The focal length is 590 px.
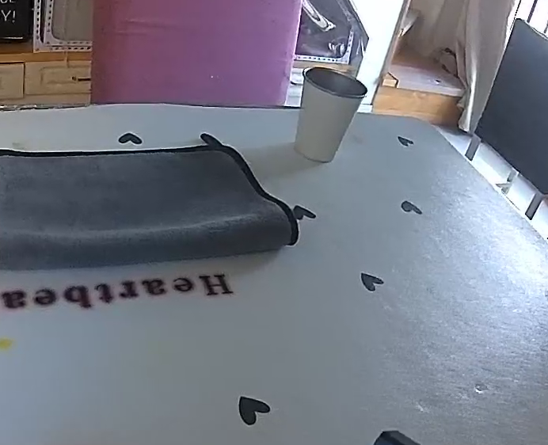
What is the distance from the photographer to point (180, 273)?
521 mm

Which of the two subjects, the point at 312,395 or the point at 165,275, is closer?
the point at 312,395

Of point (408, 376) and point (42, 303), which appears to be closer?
point (42, 303)

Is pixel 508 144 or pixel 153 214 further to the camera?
pixel 508 144

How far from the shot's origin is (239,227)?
1.819 ft

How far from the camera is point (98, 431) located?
370 mm

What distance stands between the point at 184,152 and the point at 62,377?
339mm

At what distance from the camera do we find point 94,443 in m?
0.362

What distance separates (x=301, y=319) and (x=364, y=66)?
7.690ft

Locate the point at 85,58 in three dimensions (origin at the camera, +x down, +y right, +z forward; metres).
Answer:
(-0.641, -0.694, 2.112)

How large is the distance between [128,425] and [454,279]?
39.5 cm

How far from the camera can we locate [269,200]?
610 millimetres

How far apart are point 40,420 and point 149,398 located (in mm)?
81

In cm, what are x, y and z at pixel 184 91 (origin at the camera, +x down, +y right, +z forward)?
(-47.5, -31.1, 207.9)

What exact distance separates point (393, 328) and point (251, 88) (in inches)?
70.44

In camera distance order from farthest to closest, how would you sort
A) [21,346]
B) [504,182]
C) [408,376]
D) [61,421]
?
[504,182] > [408,376] > [21,346] > [61,421]

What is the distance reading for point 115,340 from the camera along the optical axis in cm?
43.9

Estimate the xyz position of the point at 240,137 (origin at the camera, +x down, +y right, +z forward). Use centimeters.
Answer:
(-11.0, -4.2, 75.8)

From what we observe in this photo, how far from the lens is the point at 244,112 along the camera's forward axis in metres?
0.822

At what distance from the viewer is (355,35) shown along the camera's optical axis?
8.360ft

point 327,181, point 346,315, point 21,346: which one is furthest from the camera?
point 327,181

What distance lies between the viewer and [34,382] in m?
0.387

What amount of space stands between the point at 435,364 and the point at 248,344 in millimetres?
177
